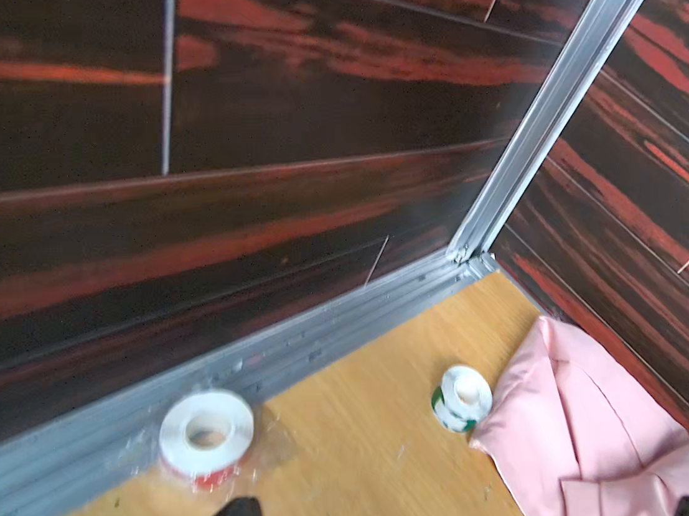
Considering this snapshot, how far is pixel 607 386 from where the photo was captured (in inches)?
15.55

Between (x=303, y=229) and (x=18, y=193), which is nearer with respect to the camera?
(x=18, y=193)

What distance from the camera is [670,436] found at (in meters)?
0.392

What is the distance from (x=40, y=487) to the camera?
307 millimetres

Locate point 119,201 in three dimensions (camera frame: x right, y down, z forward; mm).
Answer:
(-114, -27, 270)

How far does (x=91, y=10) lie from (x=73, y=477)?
0.829ft

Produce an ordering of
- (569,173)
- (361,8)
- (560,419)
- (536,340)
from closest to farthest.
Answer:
(361,8)
(560,419)
(536,340)
(569,173)

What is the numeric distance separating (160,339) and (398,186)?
23.5cm

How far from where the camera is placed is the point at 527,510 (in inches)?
13.21

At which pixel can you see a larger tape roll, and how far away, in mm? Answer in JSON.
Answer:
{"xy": [205, 430], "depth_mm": 306}

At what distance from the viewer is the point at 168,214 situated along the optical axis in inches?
11.53

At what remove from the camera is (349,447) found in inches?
13.65

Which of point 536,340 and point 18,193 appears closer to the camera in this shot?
point 18,193

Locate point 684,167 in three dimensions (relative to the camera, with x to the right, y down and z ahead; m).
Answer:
(0.369, -0.096, 0.385)

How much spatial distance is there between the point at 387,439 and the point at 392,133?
24.6 cm

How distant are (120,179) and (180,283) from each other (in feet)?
0.314

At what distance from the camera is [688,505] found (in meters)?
0.066

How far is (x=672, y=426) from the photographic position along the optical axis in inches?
15.68
